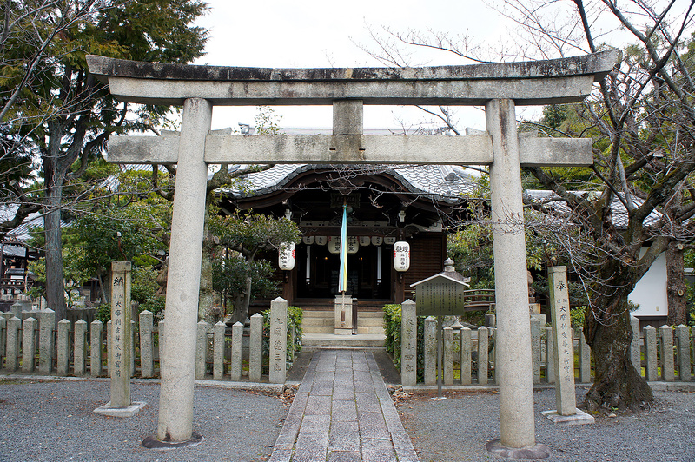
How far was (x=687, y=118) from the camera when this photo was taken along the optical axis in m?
5.57

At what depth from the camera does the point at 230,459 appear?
4117 mm

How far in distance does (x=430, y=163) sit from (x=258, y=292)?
7.91m

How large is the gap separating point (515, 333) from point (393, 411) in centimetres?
219

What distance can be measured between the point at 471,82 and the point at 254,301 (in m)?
10.5

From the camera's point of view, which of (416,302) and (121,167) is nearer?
(416,302)

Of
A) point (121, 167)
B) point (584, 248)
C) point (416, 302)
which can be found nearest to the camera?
point (584, 248)

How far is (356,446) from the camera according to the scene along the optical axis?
4.49 meters

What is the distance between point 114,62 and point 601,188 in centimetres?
819

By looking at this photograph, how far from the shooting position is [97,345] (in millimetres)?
7109

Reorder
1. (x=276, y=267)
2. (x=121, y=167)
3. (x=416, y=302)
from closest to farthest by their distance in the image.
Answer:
1. (x=416, y=302)
2. (x=121, y=167)
3. (x=276, y=267)

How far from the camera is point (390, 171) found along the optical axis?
1134cm

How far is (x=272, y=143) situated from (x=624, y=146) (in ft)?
18.0

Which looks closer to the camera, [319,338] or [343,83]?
[343,83]

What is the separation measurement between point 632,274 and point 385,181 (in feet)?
22.9

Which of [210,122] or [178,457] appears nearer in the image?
[178,457]

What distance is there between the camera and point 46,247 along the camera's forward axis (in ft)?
32.0

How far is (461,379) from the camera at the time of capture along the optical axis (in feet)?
22.9

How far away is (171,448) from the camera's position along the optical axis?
14.0ft

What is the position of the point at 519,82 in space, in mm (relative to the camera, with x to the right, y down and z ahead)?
(1829, -1580, 4547)

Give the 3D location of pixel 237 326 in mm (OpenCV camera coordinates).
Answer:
(-1797, 1570, 7012)

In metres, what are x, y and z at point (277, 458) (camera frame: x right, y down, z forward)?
(-0.67, 2.18, 4.10)

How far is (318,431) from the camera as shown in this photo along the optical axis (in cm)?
489
